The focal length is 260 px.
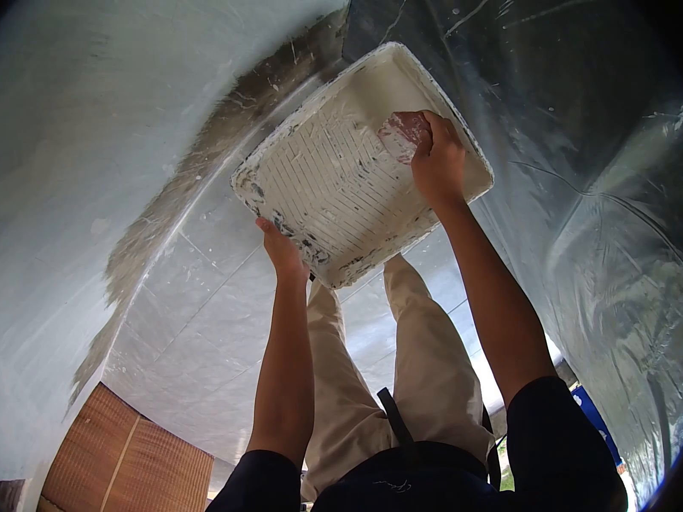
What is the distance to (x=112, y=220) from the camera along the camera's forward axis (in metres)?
0.350

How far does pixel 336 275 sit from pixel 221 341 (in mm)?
983

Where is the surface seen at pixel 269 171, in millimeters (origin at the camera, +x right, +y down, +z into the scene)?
(-117, -142, 410)

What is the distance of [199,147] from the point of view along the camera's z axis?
1.643ft

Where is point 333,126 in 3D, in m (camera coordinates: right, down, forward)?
(-0.010, -0.210, 0.389)

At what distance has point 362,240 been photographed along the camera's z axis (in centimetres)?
46.7

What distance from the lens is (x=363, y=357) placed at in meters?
1.252

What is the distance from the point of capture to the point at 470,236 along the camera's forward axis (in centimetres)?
29.6

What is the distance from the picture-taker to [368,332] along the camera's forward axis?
117.0cm

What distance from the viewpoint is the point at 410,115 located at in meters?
0.318

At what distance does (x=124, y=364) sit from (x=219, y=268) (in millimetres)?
1309

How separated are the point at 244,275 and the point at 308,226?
66.2 cm

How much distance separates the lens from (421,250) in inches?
38.86

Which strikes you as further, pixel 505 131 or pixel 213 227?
pixel 213 227

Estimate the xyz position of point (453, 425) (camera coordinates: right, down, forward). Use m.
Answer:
(0.202, 0.291, 0.357)

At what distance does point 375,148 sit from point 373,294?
745 millimetres

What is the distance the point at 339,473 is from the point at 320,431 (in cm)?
9.9

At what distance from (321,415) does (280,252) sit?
34.3 cm

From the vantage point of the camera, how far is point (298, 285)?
0.404m
